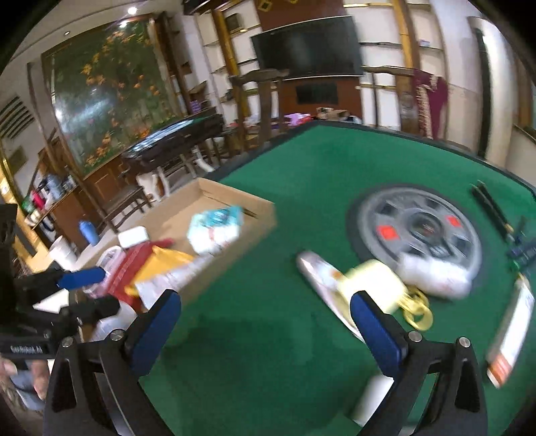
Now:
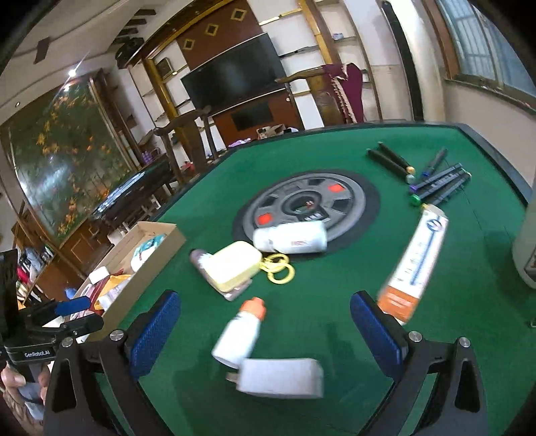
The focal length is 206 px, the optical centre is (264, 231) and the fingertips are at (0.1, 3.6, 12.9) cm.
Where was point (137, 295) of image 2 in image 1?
[200, 291]
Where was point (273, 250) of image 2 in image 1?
[413, 284]
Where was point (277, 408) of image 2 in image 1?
out of view
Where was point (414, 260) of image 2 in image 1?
[515, 333]
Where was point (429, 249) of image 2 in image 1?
[523, 325]
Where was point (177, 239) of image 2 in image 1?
[266, 223]
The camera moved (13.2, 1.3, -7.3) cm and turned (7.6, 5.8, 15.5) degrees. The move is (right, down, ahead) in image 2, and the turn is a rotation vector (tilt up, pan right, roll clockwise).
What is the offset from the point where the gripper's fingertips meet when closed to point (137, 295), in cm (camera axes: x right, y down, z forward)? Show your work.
Match in image 1: (200, 291)
Lens distortion: too large to triangulate
Depth by eye ≈ 27.4 cm
Right of the camera ≈ -20.4 cm
Down from the camera ≈ 10.3 cm
Offset = (right, down, depth) - fingertips = (-20.4, 10.3, 27.4) - (0.1, 3.6, 12.9) = (-20.5, 6.7, 14.5) cm
Would the fingertips close on that exact spot? no
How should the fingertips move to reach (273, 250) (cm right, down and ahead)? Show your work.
Match in image 1: (413, 284)
Lens distortion: too large to triangulate
Depth by eye ≈ 23.7 cm
Right of the camera = (x - centre x) × depth / focal length = (273 - 264) × 23.7 / 206 = 1.0 cm
Down from the camera = (y - centre y) × depth / focal length = (250 - 231) × 23.7 / 206 = 2.2 cm
Offset = (right, down, depth) - fingertips = (1.0, 2.2, 23.7) - (0.1, 3.6, 12.9) = (0.9, -1.4, 10.8) cm
Would the fingertips close on that exact spot? no
